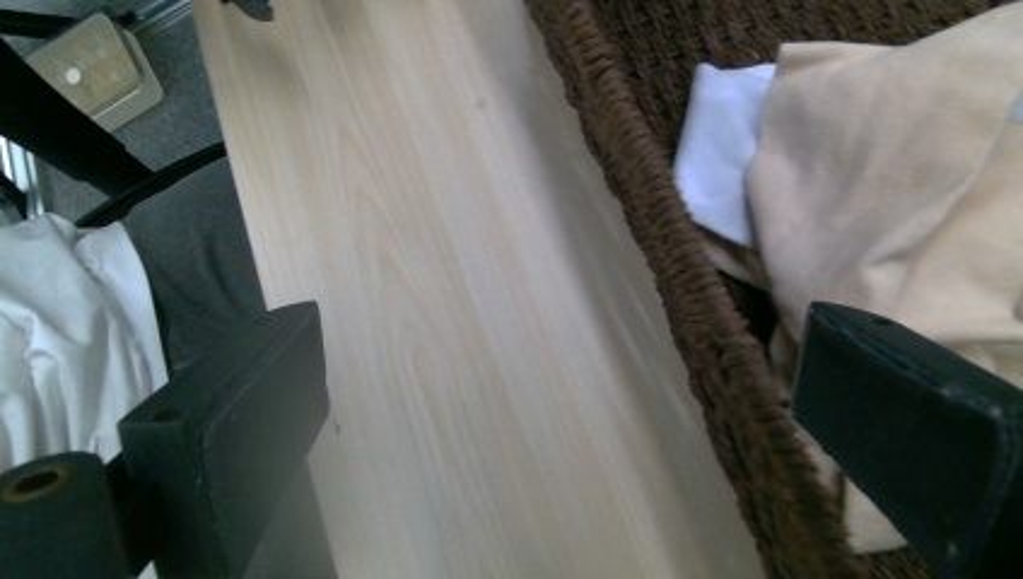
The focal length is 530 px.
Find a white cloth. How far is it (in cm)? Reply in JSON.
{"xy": [729, 90], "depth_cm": 23.6}
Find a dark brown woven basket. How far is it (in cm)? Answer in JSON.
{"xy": [626, 44], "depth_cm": 26.8}
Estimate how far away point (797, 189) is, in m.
0.20
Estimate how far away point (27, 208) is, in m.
1.24
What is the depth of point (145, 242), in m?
0.39
